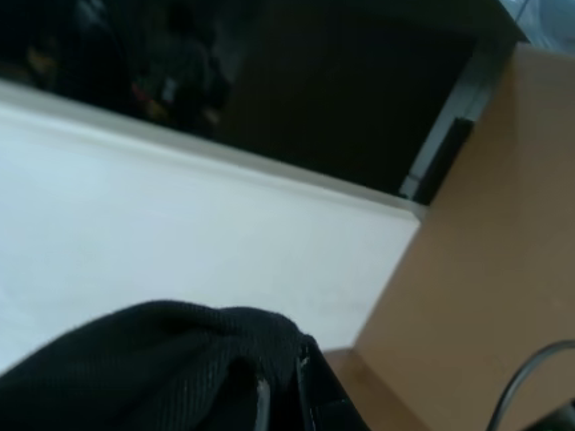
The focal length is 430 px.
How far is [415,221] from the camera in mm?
937

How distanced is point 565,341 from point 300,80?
2.116 ft

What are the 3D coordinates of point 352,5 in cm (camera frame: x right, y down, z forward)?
(11.4, -37.1, 75.9)

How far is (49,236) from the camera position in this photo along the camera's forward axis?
0.470 m

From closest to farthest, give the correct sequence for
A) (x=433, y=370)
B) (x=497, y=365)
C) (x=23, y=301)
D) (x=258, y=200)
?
(x=23, y=301) → (x=258, y=200) → (x=497, y=365) → (x=433, y=370)

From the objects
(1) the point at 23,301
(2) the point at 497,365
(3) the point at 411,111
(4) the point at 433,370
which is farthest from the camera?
(3) the point at 411,111

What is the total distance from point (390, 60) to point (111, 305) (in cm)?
69.5

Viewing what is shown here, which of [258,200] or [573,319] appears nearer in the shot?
[258,200]

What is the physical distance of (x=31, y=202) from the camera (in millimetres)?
440

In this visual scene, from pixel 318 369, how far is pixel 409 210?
86.6cm

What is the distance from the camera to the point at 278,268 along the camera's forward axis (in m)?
0.739

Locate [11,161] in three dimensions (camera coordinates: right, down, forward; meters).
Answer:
(-0.265, -0.052, 0.409)

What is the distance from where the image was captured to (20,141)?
404 mm

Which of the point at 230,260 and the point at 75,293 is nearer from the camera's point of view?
the point at 75,293

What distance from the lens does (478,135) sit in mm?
906

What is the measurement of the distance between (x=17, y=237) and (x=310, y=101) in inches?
21.09

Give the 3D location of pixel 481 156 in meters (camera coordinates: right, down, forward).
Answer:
(0.402, -0.123, 0.898)

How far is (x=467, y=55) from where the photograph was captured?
1.028m

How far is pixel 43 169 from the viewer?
0.430m

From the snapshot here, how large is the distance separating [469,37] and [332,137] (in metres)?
0.437

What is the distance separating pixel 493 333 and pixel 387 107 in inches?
20.01

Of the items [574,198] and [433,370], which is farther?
[433,370]

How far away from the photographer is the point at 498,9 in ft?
3.295
